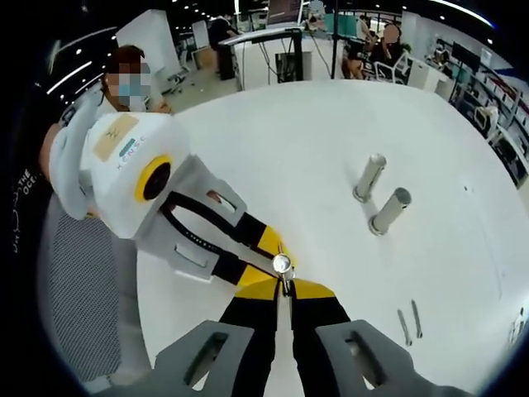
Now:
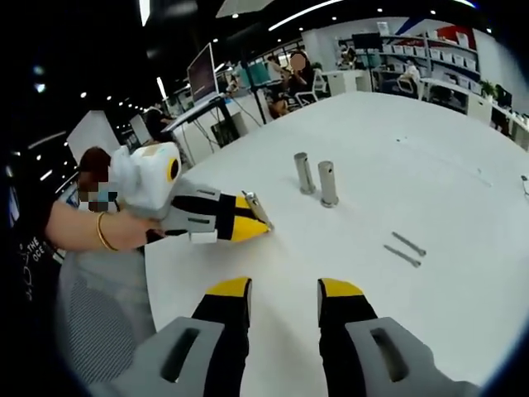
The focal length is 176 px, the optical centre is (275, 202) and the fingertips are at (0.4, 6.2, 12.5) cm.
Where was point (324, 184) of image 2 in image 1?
[387, 209]
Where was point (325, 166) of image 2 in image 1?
[403, 200]
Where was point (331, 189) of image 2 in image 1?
[389, 218]
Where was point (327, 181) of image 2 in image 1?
[392, 211]
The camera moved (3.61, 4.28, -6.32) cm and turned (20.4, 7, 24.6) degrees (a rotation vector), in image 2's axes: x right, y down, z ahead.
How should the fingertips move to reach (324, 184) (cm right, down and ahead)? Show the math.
Same point in image 1: (387, 209)
Lens distortion: too large to triangulate
Depth ≈ 22.1 cm
Right of the camera ≈ 6.4 cm
Down from the camera ≈ -2.3 cm
Offset = (right, down, depth) - fingertips = (6.4, -2.3, 22.1) - (0.4, 6.2, 12.5) = (6.0, -8.5, 9.6) cm
If I closed now, would that point be between the fingertips? no
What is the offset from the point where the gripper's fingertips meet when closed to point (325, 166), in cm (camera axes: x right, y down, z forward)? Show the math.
Same point in image 1: (403, 200)
Lens distortion: too large to triangulate
Depth ≈ 20.5 cm
Right of the camera ≈ 6.0 cm
Down from the camera ≈ -4.3 cm
Offset = (right, down, depth) - fingertips = (6.0, -4.3, 20.5) - (0.4, 6.2, 12.5) = (5.6, -10.5, 8.0) cm
If I closed now, would that point be between the fingertips? no
